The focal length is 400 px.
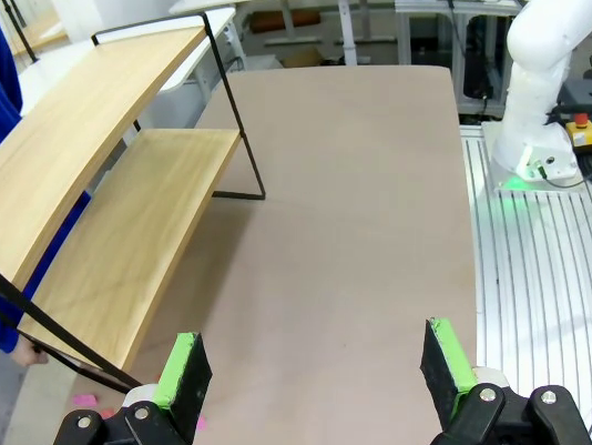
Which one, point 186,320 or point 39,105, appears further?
point 186,320

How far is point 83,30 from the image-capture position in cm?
165.8

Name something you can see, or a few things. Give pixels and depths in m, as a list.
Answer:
- shelf (99, 199): 0.573 m

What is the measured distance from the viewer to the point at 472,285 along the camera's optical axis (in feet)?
1.820

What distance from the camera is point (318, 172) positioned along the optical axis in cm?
75.4

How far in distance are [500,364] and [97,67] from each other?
30.74 inches

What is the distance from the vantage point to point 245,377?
0.529m

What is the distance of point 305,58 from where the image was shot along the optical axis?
2.818 metres

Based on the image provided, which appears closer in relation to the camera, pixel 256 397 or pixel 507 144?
pixel 256 397

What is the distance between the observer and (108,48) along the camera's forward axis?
511mm

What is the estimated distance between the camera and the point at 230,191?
759 millimetres

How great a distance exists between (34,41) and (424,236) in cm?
238.5

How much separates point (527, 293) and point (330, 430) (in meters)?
0.461

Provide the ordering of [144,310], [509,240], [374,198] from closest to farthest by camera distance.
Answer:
1. [144,310]
2. [374,198]
3. [509,240]

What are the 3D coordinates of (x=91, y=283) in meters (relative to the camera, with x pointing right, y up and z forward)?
(-0.264, -0.080, 0.472)

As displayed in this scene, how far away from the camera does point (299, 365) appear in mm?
528

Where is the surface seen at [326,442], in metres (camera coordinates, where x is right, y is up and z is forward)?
(0.040, -0.276, 0.455)

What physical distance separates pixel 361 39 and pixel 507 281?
9.297 ft
